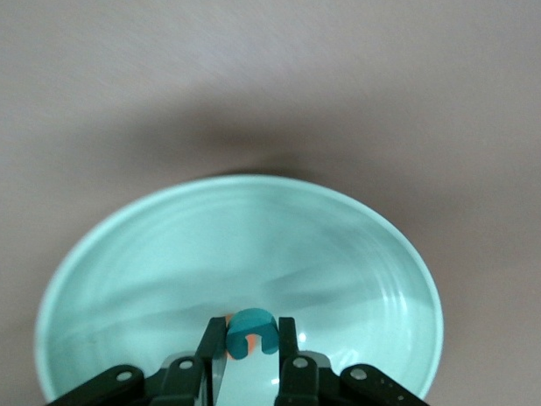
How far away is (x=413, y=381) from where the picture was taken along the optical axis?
0.603 ft

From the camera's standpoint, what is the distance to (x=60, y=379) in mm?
162

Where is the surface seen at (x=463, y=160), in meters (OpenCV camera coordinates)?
(0.098, -0.022, 0.171)

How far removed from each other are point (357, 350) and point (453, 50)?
0.534 feet

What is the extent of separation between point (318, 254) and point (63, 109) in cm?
13.4

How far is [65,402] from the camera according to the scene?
96 millimetres

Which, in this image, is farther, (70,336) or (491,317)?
(491,317)

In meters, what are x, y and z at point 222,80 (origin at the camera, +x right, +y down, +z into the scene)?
(-0.021, -0.054, 0.149)

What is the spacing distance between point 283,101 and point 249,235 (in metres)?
0.065

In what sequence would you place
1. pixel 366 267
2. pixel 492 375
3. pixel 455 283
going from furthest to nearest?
pixel 492 375 → pixel 455 283 → pixel 366 267

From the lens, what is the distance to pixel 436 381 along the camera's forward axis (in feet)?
0.714

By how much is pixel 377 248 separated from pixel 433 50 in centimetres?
9.5

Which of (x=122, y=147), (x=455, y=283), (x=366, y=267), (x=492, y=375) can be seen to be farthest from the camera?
(x=492, y=375)

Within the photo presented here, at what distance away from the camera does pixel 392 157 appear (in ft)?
0.548

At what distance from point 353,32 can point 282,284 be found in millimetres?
124

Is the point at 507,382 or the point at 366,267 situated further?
the point at 507,382

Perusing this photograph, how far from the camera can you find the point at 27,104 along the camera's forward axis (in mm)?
144

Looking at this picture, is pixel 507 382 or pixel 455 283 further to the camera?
pixel 507 382

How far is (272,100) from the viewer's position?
6.04 inches

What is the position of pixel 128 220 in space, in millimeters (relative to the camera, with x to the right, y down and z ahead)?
(-60, 8, 144)

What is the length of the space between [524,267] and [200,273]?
0.187m

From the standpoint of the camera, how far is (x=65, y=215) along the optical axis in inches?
6.32

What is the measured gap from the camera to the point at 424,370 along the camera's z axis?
17.9 cm
